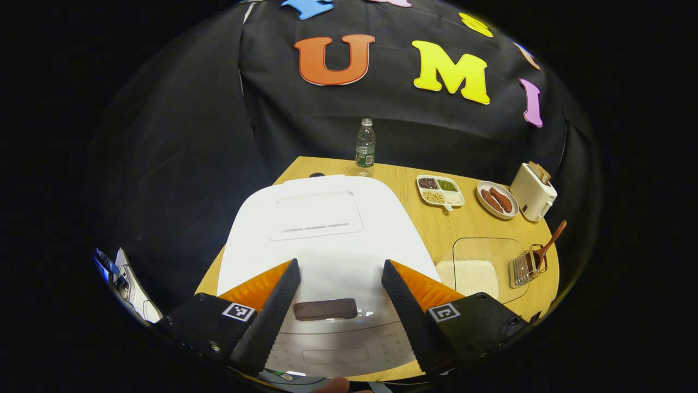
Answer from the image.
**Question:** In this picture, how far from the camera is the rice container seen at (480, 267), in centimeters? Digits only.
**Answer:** 26.3

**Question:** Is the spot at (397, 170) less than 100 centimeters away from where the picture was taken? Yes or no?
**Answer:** yes

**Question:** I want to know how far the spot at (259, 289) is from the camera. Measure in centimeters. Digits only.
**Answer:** 9.4

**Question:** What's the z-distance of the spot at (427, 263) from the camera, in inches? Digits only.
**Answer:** 5.8

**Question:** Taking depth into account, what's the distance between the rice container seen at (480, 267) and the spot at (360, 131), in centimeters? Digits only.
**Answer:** 47.3

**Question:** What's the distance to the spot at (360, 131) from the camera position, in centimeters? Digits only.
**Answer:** 42.8

